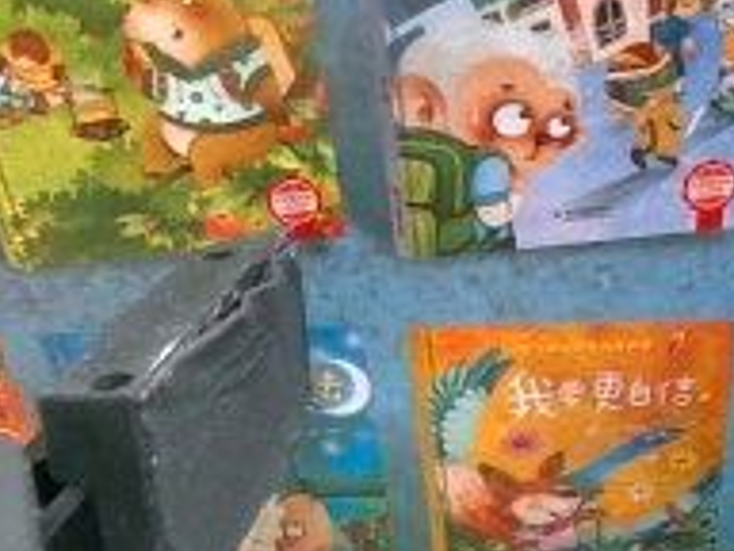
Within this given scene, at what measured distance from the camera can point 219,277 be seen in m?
0.08

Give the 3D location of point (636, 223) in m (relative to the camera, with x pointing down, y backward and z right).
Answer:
(-0.006, -0.093, 0.031)

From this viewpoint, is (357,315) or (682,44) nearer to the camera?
(682,44)

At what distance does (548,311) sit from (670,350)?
1.6 cm

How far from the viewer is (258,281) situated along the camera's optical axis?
0.276 feet

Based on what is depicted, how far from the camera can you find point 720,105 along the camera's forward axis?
0.280ft

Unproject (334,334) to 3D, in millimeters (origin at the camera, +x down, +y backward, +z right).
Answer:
(7, -106, -4)

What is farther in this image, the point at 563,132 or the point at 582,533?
the point at 582,533

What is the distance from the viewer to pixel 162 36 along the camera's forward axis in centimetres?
9.5

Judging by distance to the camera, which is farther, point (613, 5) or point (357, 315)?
point (357, 315)

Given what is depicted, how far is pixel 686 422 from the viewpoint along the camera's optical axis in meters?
0.10

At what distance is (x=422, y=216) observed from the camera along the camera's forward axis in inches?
3.87

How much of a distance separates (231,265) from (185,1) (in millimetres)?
30

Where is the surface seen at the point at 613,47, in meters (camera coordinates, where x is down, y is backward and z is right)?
(-0.024, -0.085, 0.026)

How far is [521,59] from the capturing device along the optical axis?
8.7 cm

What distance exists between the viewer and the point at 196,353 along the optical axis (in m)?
0.07

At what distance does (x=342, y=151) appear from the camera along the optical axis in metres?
0.10

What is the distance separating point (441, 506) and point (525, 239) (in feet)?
0.14

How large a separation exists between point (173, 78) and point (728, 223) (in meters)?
0.07

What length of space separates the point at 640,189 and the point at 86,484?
6.2 cm
